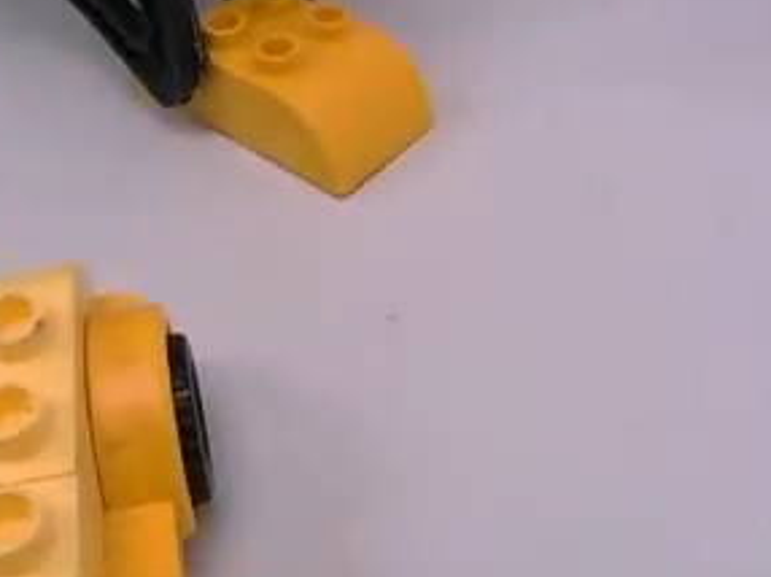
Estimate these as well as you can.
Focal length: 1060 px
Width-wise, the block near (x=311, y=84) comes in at 0.036 m.
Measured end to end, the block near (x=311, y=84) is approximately 0.052 m.
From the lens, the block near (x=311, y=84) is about 0.222 m away.
